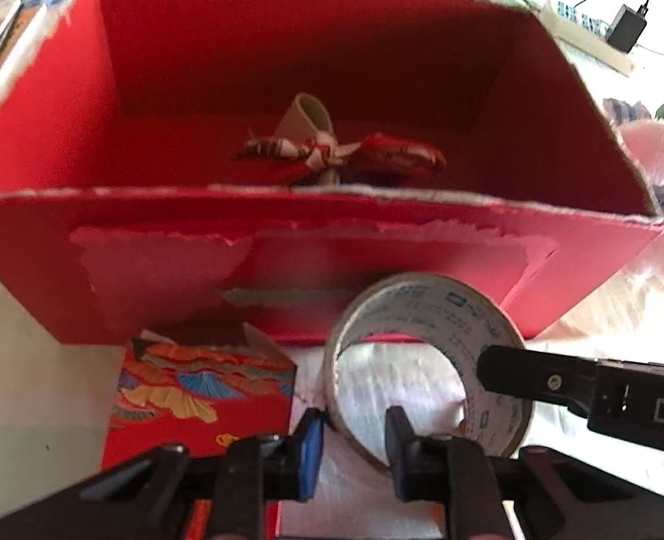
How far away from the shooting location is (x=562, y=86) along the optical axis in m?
0.223

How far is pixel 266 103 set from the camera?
32.2cm

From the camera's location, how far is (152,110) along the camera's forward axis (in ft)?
1.025

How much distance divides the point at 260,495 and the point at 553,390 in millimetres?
96

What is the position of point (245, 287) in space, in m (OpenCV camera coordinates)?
(-0.035, 0.007, 0.177)

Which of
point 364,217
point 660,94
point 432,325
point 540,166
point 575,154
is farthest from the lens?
point 660,94

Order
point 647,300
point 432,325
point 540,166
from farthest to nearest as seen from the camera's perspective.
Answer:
1. point 647,300
2. point 540,166
3. point 432,325

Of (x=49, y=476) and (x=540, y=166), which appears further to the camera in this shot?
(x=540, y=166)

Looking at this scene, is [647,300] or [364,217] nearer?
[364,217]

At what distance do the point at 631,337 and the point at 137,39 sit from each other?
0.417 metres

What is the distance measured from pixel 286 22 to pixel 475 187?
18.4 centimetres

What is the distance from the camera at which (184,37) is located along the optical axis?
26.0cm

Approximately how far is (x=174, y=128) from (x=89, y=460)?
0.242 meters

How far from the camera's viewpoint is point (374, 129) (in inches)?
13.45

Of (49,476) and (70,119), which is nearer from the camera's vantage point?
(49,476)

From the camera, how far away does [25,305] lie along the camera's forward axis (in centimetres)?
17.7

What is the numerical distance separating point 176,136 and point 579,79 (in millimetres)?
278

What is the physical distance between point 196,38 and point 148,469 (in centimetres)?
27.6

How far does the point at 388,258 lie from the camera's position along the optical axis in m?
0.164

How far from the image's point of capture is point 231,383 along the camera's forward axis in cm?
18.5

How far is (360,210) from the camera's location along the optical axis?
5.46 inches

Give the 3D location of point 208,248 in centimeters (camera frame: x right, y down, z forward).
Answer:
(-4.3, -0.8, 15.0)

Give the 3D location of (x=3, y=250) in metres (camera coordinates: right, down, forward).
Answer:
(-0.130, -0.011, 0.139)
